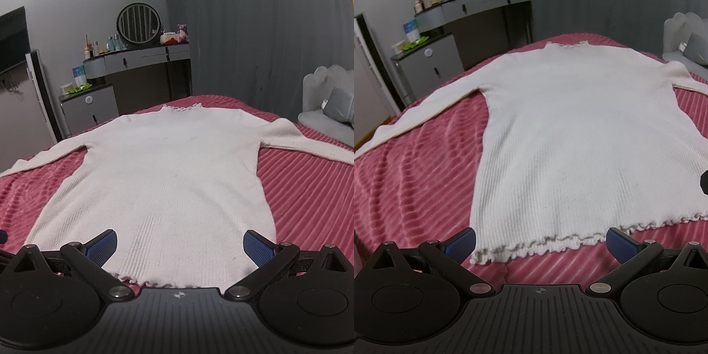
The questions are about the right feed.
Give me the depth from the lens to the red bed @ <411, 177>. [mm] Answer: Roughly 297 mm from the viewpoint.
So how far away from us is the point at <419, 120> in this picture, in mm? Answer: Depth: 390 mm.
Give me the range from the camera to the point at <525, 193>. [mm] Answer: Roughly 254 mm.
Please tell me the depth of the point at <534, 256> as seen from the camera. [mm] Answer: It's roughly 213 mm from the lens.
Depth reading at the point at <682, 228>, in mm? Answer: Depth: 198 mm.
